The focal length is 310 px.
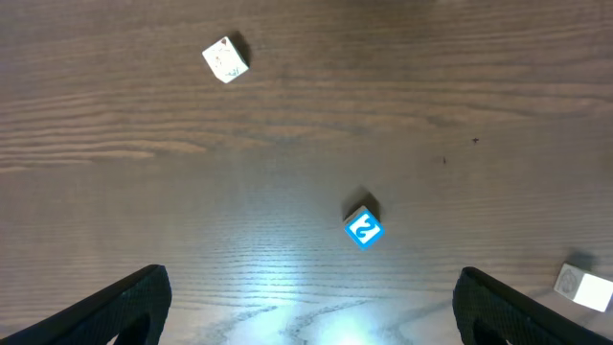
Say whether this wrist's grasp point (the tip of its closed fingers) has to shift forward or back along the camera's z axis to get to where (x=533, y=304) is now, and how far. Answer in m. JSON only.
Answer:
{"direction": "back", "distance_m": 0.026}

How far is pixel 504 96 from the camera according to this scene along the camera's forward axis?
1.048 ft

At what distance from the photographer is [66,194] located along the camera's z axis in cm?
36.0

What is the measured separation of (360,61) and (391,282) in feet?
0.79

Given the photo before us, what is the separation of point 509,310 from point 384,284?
0.29 meters

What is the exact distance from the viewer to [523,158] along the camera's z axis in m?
0.32

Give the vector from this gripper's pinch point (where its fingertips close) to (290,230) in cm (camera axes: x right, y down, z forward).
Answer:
(-1.9, 3.0, 24.8)

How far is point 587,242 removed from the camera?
0.32 metres

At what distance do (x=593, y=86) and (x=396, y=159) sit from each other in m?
0.21

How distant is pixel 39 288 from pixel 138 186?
179 mm

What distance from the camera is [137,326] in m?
0.08

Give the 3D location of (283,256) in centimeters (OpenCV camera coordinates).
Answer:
(-2.9, 9.3, 34.6)

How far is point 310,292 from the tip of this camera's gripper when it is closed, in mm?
270

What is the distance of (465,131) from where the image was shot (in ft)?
1.06

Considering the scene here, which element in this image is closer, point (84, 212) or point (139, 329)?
point (139, 329)

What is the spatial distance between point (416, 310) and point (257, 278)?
0.18 m

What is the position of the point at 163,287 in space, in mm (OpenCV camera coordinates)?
(-44, 35, 93)

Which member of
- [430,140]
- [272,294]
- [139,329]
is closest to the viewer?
[139,329]

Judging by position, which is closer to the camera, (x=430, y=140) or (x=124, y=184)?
(x=430, y=140)

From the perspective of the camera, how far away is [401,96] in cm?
32.7

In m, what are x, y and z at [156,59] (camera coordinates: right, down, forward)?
(-0.170, -0.125, 0.343)

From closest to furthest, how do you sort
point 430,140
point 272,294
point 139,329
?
point 139,329 → point 430,140 → point 272,294

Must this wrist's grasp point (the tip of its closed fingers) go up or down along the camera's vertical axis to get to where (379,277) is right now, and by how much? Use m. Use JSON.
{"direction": "down", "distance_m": 0.081}

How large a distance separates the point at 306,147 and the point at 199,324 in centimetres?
23.9

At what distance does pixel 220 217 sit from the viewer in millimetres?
348

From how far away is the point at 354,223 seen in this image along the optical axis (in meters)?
0.31

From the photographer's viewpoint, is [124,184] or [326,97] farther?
[124,184]
